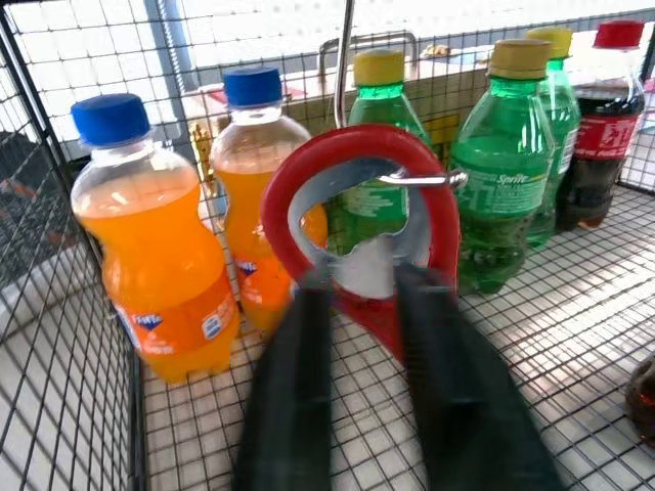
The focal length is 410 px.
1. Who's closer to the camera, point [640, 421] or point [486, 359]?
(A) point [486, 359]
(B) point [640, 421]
A
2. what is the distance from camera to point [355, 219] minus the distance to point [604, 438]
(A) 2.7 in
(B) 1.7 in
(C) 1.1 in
A
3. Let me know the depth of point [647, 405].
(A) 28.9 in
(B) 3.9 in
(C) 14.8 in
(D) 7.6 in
D
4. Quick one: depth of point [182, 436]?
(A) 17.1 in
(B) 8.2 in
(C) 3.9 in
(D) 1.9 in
B
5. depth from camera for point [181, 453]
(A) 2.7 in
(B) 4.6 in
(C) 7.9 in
C
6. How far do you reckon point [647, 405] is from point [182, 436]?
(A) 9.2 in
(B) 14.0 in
A
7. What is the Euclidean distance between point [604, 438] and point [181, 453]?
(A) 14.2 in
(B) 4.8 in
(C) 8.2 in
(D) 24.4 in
C
